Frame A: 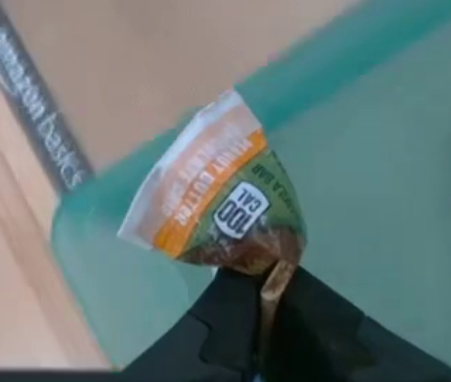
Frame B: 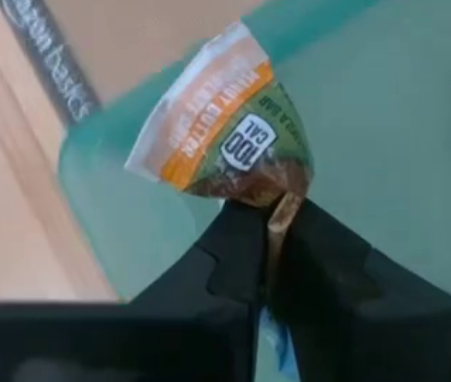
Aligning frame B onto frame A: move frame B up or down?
down

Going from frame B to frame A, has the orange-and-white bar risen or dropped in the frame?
dropped

